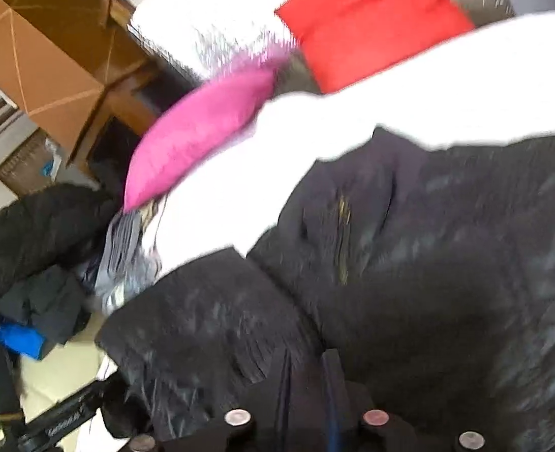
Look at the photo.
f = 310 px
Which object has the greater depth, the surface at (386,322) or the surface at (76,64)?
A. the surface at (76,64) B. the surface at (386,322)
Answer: A
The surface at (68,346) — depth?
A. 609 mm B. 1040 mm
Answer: A
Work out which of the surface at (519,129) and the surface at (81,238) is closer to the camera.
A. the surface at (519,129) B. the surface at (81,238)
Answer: A
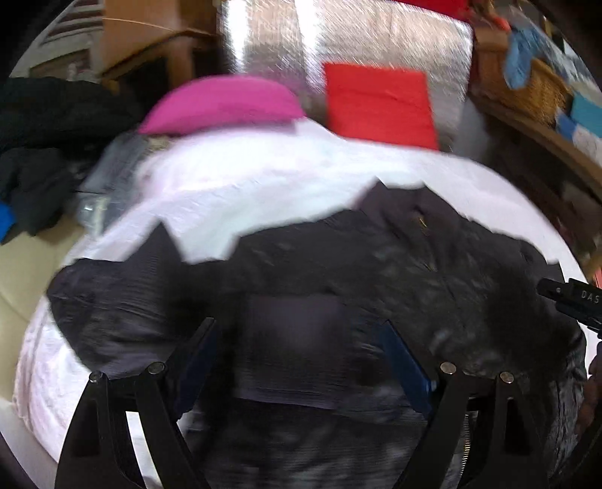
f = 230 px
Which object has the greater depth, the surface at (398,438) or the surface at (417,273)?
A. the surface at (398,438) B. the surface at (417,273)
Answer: B
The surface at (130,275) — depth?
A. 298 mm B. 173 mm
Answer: B
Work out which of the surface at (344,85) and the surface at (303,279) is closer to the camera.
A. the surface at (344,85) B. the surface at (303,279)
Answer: B
